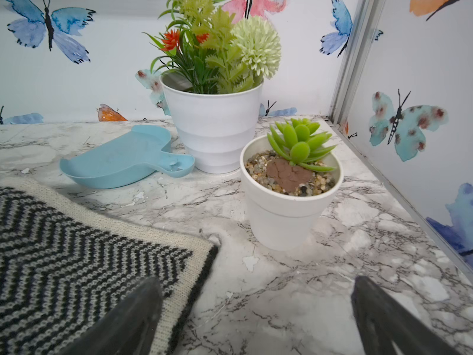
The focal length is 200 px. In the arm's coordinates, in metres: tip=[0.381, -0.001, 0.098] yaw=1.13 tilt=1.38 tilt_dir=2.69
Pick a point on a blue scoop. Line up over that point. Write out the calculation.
Blue scoop: at (123, 160)
Spot straight below the gripper: (246, 348)
Error right in the image ≈ -0.190 m
Error up in the image ≈ 0.200 m
Image right, in the arm's axes = (cos(yaw), sin(yaw)) = (cos(1.13), sin(1.13)) = (0.427, 0.904)
Image up, in the arm's axes = (-sin(yaw), cos(yaw)) = (-0.904, 0.427)
Move = error right · image right + error up · image up = -0.190 · (0.427, 0.904) + 0.200 · (-0.904, 0.427) = (-0.262, -0.086) m
Target = tip + move = (0.381, -0.001) + (-0.262, -0.086) = (0.119, -0.087) m
Distance to move = √((-0.262)² + (-0.086)²) = 0.276 m
Lined up to begin with (within 0.02 m)? 0.276 ≥ 0.02, so no
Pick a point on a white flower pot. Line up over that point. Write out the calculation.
White flower pot: at (283, 216)
Spot straight below the gripper: (246, 348)
Error right in the image ≈ 0.026 m
Error up in the image ≈ 0.065 m
Image right, in the arm's axes = (cos(yaw), sin(yaw)) = (cos(1.13), sin(1.13)) = (0.427, 0.904)
Image up, in the arm's axes = (-sin(yaw), cos(yaw)) = (-0.904, 0.427)
Move = error right · image right + error up · image up = 0.026 · (0.427, 0.904) + 0.065 · (-0.904, 0.427) = (-0.048, 0.051) m
Target = tip + move = (0.381, -0.001) + (-0.048, 0.051) = (0.333, 0.050) m
Distance to move = √((-0.048)² + 0.051²) = 0.070 m
Lined up to begin with (within 0.02 m)? 0.070 ≥ 0.02, so no
